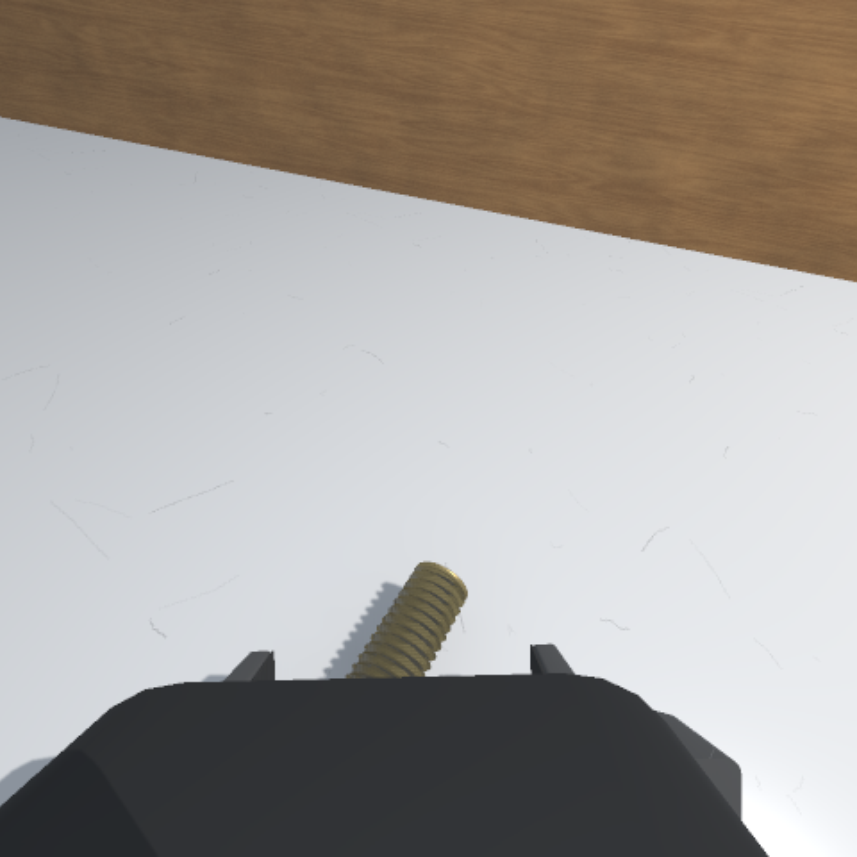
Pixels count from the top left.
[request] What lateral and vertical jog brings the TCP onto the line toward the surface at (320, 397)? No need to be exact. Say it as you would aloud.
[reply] left forty-seven millimetres, up seventy-seven millimetres
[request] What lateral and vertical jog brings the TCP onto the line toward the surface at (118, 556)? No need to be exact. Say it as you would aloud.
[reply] left one hundred three millimetres, up eighteen millimetres
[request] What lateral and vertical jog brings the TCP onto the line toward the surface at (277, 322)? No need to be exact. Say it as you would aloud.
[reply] left eighty-one millimetres, up one hundred twenty-one millimetres
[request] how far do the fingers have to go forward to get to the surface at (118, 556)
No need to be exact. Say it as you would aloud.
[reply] forty-five millimetres
